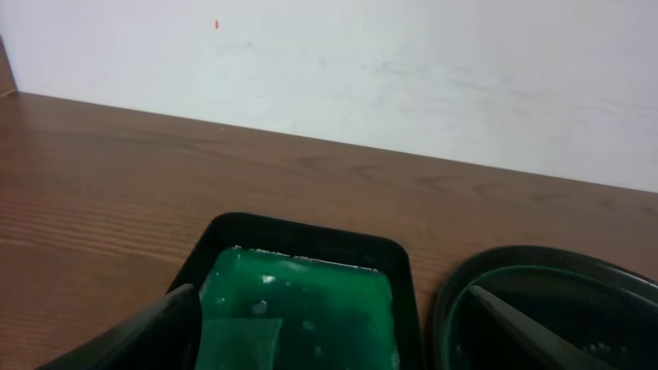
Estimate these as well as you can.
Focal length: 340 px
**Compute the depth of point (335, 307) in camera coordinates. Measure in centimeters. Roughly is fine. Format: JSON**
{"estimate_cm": 30}

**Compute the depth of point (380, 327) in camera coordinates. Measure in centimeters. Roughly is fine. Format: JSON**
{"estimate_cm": 29}

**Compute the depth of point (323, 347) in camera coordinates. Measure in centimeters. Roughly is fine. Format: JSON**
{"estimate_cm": 26}

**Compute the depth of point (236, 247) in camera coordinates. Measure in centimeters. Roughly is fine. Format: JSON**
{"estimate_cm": 33}

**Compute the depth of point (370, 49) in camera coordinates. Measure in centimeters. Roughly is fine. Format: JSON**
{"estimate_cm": 54}

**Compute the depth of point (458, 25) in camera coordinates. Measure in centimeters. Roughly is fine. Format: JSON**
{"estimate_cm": 52}

